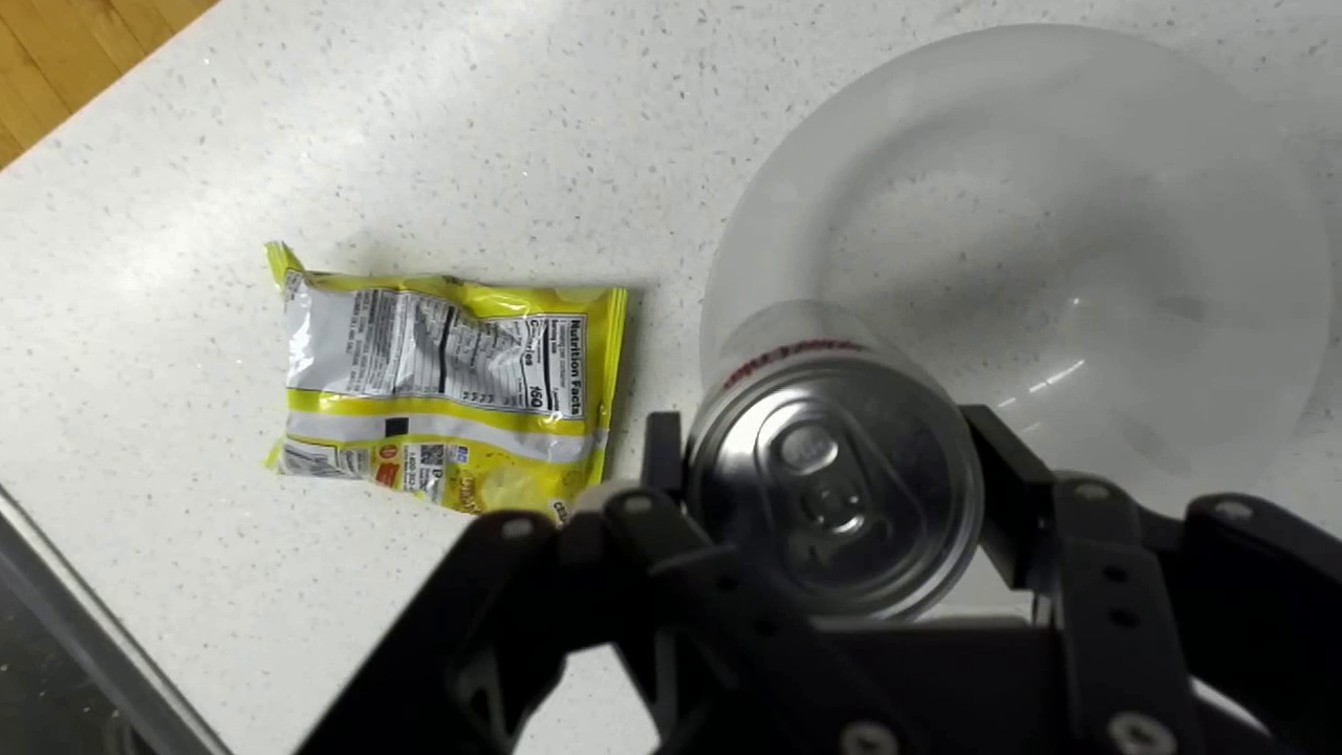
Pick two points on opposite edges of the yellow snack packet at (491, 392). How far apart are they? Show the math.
Physical span: about 13.4 cm
Edge pixels: (287, 366), (613, 409)
Span in the image = sqrt((613 - 287)^2 + (409 - 366)^2) = 329 px
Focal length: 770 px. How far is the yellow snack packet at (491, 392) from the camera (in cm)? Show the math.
Depth = focal length * physical span / span in the image = 770 * 13.4 / 329 = 31.4 cm
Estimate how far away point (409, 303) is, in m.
0.320
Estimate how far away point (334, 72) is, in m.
0.333
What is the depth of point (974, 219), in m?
0.327
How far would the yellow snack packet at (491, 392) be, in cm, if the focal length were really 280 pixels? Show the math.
Depth = focal length * physical span / span in the image = 280 * 13.4 / 329 = 11.4 cm
